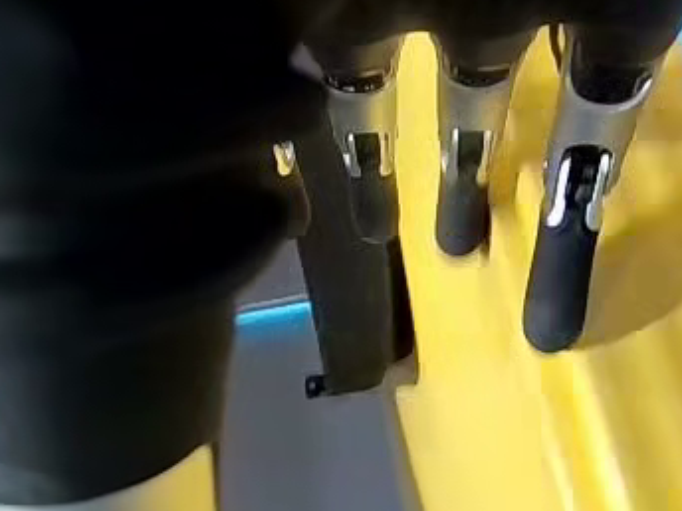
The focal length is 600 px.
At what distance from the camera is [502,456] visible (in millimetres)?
164

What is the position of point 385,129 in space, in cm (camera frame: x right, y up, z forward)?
(0.9, 2.6, 13.0)

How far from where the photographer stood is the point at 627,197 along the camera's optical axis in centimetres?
14.6

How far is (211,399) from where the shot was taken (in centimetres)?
8.8

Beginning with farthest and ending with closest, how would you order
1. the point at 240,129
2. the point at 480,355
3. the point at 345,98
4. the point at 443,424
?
the point at 443,424, the point at 480,355, the point at 345,98, the point at 240,129

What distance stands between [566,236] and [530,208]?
31mm

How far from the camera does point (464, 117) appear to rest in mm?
126

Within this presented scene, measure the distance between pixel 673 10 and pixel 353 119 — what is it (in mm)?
63

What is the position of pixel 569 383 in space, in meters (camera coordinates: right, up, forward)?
(0.055, -0.031, 0.137)

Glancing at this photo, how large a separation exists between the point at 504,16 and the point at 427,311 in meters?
0.20

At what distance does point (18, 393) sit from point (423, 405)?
282mm

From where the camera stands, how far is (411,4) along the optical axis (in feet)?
0.23

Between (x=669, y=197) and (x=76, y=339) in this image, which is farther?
(x=669, y=197)

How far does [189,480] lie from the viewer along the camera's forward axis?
0.09 m

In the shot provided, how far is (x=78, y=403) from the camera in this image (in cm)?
7.1

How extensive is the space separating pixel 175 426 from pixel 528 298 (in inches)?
2.74

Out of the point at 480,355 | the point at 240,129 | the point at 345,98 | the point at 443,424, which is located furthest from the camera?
the point at 443,424

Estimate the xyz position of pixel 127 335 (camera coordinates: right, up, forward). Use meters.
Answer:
(-0.023, -0.009, 0.068)

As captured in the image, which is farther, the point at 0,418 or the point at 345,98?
the point at 345,98

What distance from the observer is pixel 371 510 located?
0.75 metres

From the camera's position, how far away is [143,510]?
0.277ft

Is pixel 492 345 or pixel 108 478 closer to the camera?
pixel 108 478

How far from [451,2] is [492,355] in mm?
100
